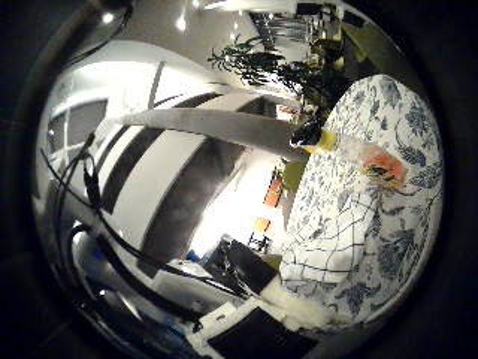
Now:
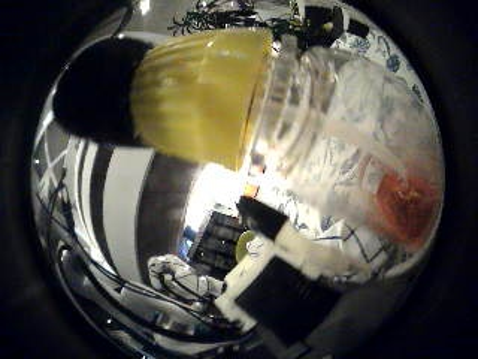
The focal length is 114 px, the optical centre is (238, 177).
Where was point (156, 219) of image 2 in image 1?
[165, 233]
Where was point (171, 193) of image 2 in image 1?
[185, 212]
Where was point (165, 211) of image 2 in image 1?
[175, 228]
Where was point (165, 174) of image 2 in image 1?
[184, 192]
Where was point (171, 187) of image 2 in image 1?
[186, 207]
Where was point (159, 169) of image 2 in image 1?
[180, 187]
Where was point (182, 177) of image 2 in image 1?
[199, 199]
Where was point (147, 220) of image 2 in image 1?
[156, 232]
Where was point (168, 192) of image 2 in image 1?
[183, 210]
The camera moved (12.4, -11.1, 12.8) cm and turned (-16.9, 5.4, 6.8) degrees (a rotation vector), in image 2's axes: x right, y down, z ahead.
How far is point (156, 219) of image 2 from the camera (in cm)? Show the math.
Same point in image 1: (165, 233)
Lens distortion: too large to triangulate
Depth by eye ≈ 190.2 cm
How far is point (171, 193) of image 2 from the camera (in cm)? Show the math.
Same point in image 1: (185, 212)
Lens distortion: too large to triangulate
Depth by eye ≈ 223.6 cm
